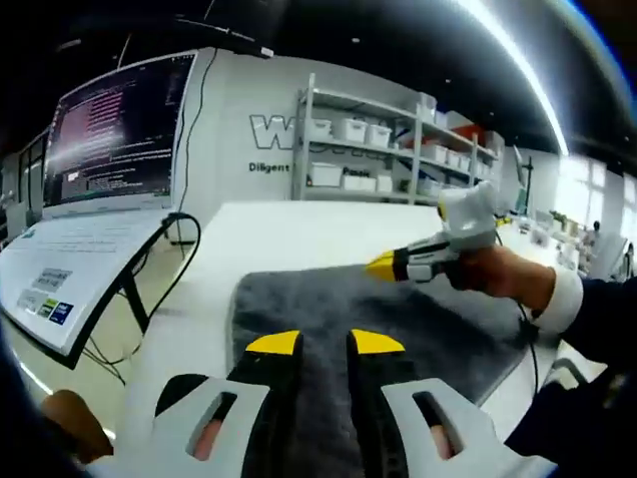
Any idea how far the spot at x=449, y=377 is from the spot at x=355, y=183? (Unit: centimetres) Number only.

264

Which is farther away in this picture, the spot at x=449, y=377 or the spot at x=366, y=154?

spot at x=366, y=154

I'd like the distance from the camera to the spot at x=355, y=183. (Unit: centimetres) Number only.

264

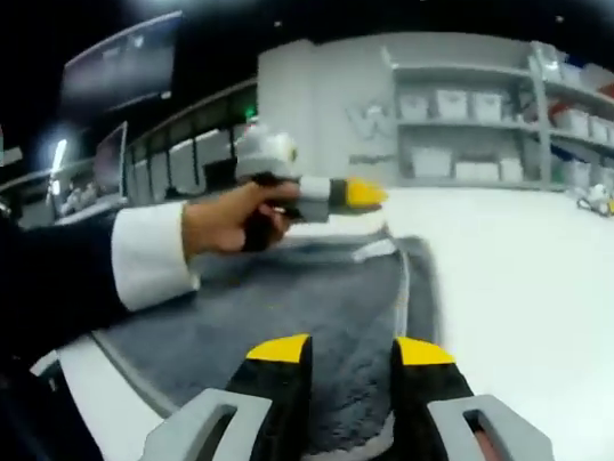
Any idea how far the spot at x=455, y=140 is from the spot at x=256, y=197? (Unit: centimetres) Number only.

270

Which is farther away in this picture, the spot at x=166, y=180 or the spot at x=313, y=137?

spot at x=166, y=180

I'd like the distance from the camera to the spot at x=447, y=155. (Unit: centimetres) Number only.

195

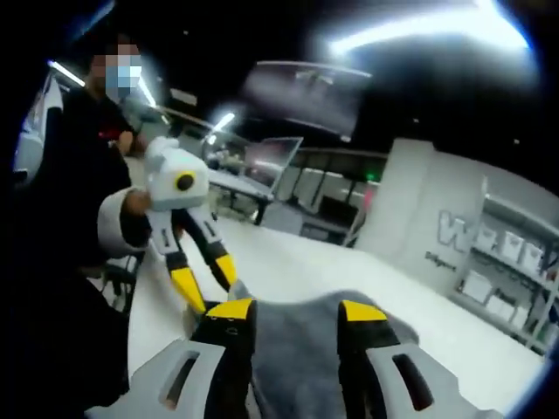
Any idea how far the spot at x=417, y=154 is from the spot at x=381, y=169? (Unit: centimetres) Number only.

113

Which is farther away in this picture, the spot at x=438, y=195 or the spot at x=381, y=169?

spot at x=381, y=169

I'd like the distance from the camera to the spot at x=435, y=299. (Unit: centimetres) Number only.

59

